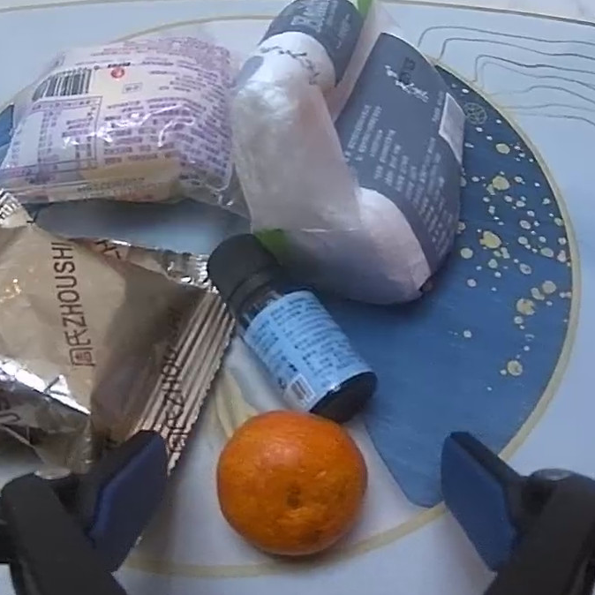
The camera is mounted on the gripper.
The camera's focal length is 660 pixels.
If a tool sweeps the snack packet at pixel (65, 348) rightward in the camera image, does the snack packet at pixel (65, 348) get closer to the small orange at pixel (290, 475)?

yes

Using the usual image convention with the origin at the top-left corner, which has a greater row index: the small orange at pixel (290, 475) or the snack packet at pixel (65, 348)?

the small orange

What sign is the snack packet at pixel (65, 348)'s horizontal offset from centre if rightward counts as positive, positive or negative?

negative

